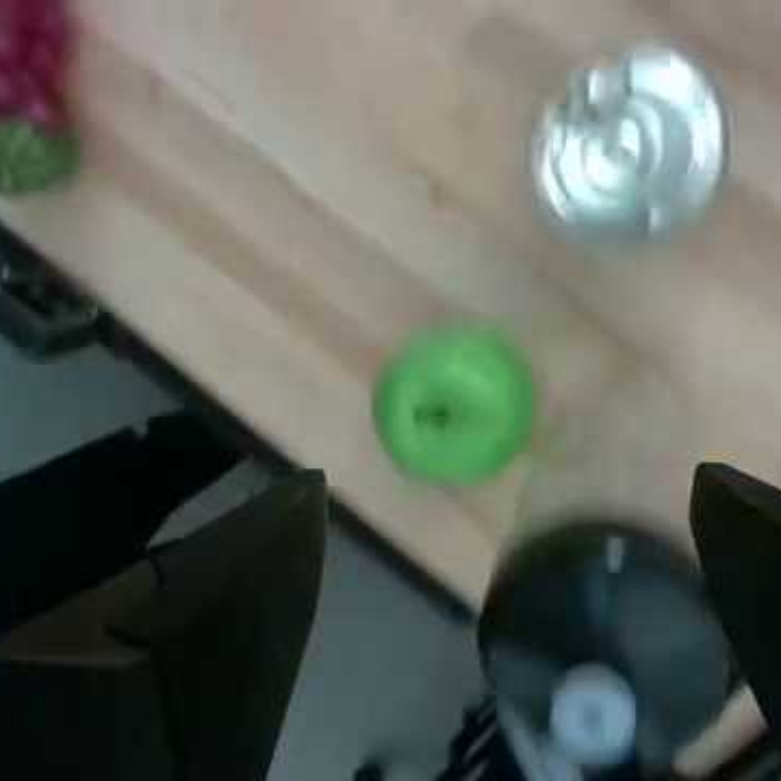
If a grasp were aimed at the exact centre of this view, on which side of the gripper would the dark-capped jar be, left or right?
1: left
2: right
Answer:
2
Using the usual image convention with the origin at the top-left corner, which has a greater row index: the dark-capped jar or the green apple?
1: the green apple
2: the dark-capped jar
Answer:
2
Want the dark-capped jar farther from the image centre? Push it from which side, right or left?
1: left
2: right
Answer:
1
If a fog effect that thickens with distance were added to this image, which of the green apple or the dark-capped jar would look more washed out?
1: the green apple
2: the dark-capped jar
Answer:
1
